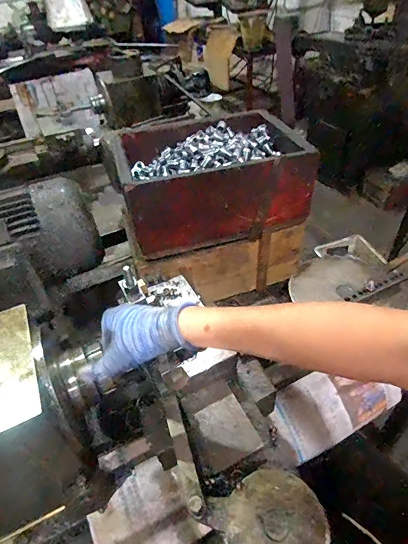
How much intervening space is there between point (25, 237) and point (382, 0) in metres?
2.536

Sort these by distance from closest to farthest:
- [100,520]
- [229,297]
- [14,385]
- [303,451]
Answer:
[14,385] < [100,520] < [303,451] < [229,297]

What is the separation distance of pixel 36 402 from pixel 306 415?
438 millimetres

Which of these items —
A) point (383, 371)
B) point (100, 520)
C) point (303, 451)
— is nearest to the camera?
point (383, 371)

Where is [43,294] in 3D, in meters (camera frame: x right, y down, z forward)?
(-0.277, 0.039, 0.609)

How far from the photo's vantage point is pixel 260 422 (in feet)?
1.499

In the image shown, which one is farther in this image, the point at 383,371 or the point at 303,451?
the point at 303,451

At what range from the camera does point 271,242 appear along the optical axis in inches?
28.79

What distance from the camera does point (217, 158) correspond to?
0.672 meters

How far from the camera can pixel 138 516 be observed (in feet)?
1.656

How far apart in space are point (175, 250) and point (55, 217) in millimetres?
224

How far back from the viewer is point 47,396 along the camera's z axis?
13.79 inches

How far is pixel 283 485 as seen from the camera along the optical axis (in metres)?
0.377

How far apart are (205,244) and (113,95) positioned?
31.70 inches

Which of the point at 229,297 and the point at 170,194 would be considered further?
the point at 229,297

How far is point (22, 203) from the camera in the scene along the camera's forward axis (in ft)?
2.077

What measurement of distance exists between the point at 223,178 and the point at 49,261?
34.1 cm

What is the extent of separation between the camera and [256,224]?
0.685 meters

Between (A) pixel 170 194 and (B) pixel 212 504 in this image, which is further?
(A) pixel 170 194

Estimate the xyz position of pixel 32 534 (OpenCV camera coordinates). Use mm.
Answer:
(-242, 369, 497)

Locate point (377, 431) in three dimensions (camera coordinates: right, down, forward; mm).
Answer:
(293, 269, 595)

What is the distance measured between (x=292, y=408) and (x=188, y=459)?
0.262 metres

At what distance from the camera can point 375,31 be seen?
79.58 inches
